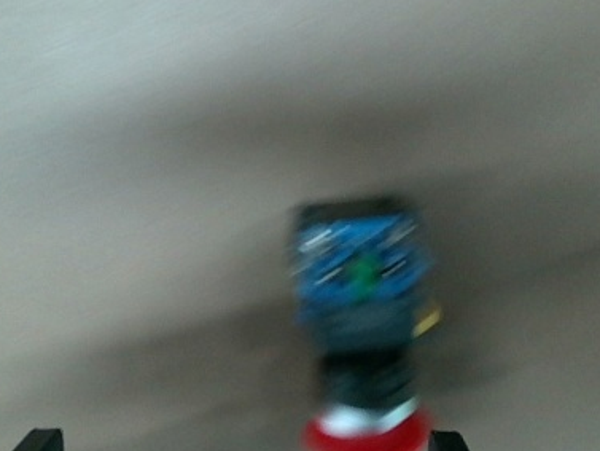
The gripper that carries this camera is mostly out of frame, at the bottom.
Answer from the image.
**From the fingertips, how far forward (along the gripper axis) is the red-capped button seen at [363, 333]?**
1.9 cm

**Sighting down the gripper, is the red-capped button seen at [363, 333] within 2 cm of that line? (yes/no)**
no

